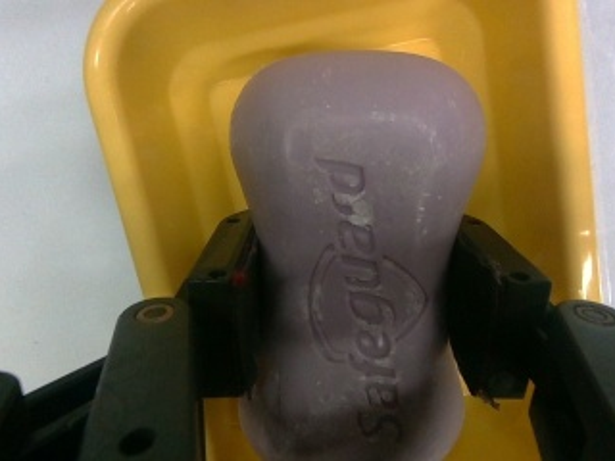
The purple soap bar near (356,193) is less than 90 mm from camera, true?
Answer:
yep
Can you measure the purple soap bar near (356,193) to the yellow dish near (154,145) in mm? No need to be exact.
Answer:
45
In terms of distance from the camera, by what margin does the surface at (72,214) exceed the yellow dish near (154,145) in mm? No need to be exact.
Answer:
36
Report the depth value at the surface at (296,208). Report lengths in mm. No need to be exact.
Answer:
67
